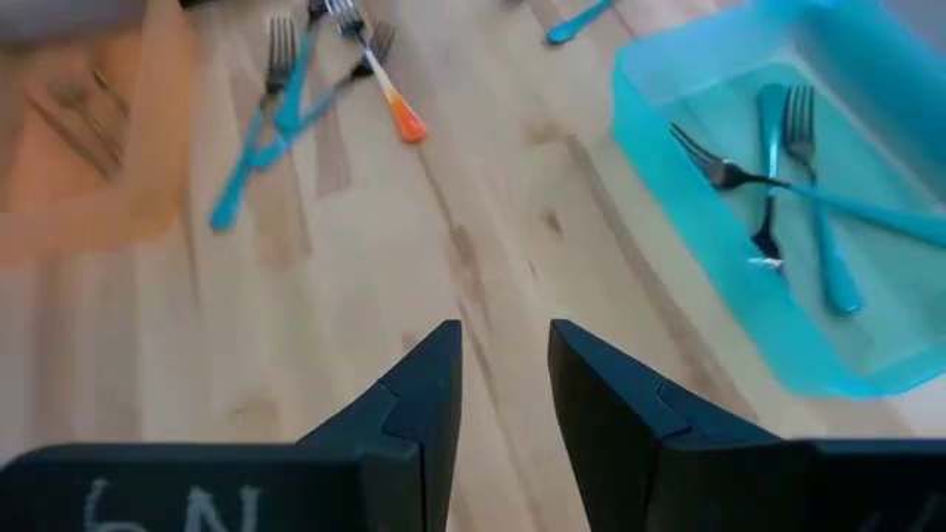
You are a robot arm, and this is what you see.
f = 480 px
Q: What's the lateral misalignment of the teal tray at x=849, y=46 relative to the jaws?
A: 10.6 in to the right.
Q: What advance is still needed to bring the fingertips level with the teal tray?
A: 11.4 in.
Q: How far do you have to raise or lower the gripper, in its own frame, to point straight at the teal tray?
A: 3.2 in up.
